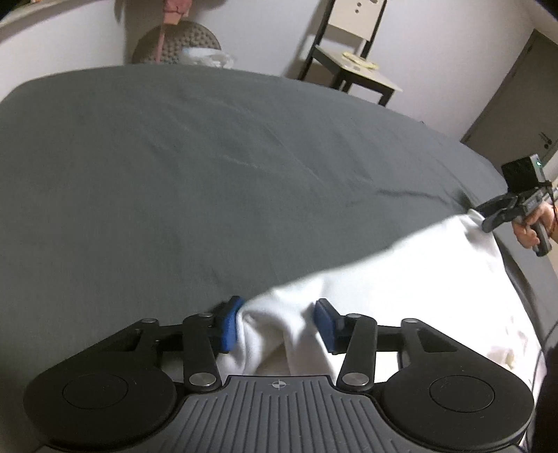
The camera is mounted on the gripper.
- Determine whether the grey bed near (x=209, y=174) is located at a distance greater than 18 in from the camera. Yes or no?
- no
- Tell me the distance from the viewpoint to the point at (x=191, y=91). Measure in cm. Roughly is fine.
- 28 cm
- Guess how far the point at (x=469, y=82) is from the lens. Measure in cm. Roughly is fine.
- 149 cm
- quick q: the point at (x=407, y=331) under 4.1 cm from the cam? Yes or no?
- no
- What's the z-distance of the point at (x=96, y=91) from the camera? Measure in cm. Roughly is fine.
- 23 cm
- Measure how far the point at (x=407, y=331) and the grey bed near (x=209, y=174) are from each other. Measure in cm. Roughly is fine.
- 18 cm
